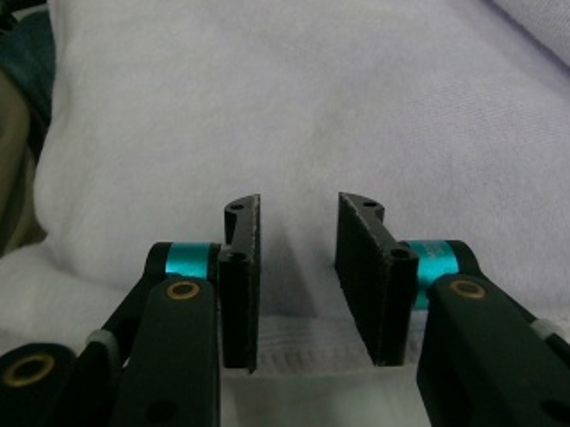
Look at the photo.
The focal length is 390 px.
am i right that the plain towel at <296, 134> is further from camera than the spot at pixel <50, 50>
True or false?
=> False
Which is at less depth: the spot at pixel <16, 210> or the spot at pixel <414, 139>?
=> The spot at pixel <414, 139>
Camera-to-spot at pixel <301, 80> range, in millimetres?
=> Roughly 166mm
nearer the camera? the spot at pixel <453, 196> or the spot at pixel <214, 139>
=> The spot at pixel <453, 196>
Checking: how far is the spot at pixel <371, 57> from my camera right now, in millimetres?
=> Roughly 166mm
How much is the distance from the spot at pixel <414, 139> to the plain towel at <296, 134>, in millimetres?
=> Roughly 45mm
